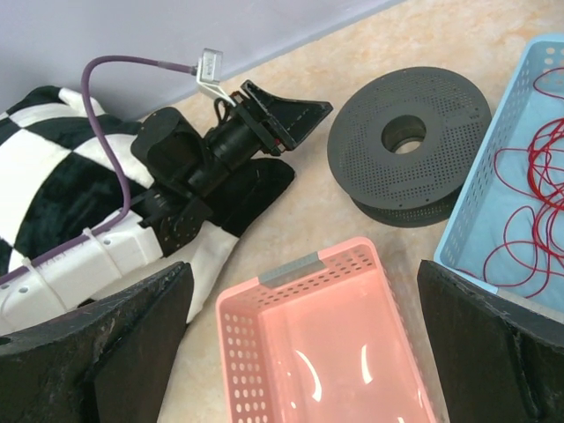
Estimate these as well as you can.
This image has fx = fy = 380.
### Depth order question: does the spot at pixel (x=129, y=107) come after the spot at pixel (x=393, y=103) going away from the camera?
Yes.

### Is the spot at pixel (x=472, y=124) or the spot at pixel (x=547, y=24) the nearer one?
spot at pixel (x=472, y=124)

### The spot at pixel (x=414, y=184) is how far from the spot at pixel (x=234, y=231)? [m] Leave out the unit.
0.257

### Am I right that the spot at pixel (x=414, y=184) is closer to the camera than the spot at pixel (x=275, y=153), or not?
Yes.

### Please determine how far apart the spot at pixel (x=393, y=103) and the spot at pixel (x=472, y=124) are. [m] Leave out the unit.
0.105

### From where this photo was taken, how far away is the spot at pixel (x=234, y=231)? [m] Leave out the unit.
0.549

### Between the spot at pixel (x=275, y=153) and the spot at pixel (x=129, y=107), how far is it? [m] Leave out the unit.
0.540

